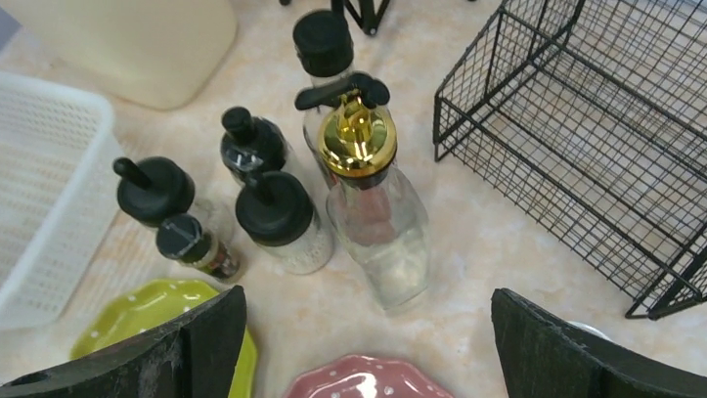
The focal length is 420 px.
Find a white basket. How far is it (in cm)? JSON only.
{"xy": [42, 149], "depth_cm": 52.9}
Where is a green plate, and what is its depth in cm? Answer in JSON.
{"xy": [166, 297], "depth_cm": 43.8}
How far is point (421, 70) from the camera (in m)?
0.524
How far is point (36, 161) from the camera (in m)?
0.529
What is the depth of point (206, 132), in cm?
52.3
